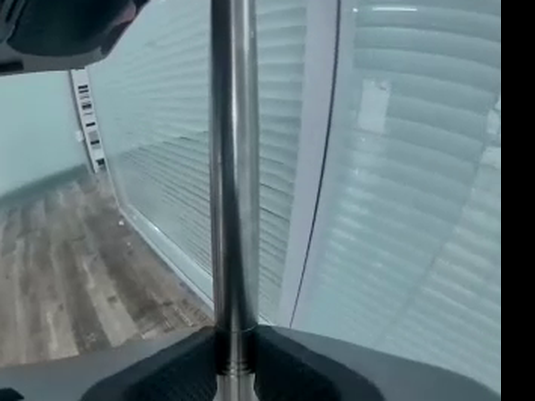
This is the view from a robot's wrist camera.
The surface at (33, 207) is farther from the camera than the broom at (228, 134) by 45.9 inches.
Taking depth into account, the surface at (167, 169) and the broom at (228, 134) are 23.3 inches apart.
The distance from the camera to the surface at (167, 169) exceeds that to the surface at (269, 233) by 8.0 inches.
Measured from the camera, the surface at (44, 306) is 24.7 inches away.
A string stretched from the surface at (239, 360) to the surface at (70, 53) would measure 6.3 inches.
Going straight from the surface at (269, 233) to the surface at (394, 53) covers 13.3 inches.
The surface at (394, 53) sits 6.9 inches from the camera.
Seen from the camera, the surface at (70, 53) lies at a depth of 2.9 inches.
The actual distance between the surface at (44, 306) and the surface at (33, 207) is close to 41.7 inches.
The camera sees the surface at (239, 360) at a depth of 3.7 inches.
